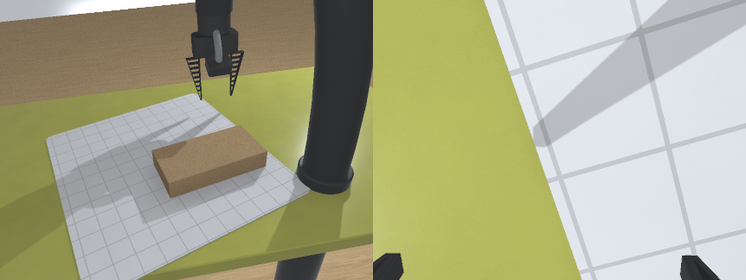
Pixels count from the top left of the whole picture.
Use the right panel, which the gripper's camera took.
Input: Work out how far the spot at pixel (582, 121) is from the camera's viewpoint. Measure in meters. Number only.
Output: 0.130
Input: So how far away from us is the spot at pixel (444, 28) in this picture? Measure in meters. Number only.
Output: 0.127
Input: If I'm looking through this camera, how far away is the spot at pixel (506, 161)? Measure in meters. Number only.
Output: 0.136
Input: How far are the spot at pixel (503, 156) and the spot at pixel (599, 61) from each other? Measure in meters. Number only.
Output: 0.040
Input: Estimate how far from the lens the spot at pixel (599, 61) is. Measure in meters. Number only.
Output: 0.125
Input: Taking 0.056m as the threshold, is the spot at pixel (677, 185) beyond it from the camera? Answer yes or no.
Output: Yes
